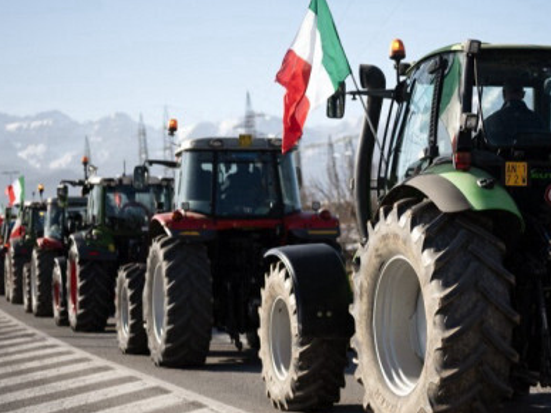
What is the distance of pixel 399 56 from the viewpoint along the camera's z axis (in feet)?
23.5

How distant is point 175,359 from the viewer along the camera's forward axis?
11.2 m

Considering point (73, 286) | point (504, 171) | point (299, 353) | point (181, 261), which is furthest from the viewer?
point (73, 286)

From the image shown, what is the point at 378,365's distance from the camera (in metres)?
6.33

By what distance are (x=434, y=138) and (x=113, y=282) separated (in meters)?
11.1

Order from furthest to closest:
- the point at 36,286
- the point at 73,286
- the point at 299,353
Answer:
the point at 36,286 → the point at 73,286 → the point at 299,353

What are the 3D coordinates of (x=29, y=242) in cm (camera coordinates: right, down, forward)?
(-659, 97, 2592)

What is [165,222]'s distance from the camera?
1173 cm

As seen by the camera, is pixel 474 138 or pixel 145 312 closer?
pixel 474 138

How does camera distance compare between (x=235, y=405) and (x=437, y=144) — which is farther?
(x=235, y=405)

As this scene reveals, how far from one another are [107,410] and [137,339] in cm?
443

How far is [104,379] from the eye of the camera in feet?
34.7

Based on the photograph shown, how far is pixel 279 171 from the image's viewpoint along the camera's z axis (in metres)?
12.5

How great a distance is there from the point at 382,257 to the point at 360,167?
54.8 inches

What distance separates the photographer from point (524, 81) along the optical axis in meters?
6.49

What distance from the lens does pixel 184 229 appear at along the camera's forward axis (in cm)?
1151

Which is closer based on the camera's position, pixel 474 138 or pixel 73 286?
pixel 474 138

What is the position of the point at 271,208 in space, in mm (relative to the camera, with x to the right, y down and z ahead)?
(-53, 28, 12312)

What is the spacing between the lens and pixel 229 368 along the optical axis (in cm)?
1118

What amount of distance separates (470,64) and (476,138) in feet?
1.72

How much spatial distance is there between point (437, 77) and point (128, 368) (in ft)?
20.7

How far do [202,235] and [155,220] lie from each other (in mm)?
934

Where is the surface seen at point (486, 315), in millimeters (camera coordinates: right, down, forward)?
(1199, 621, 5313)
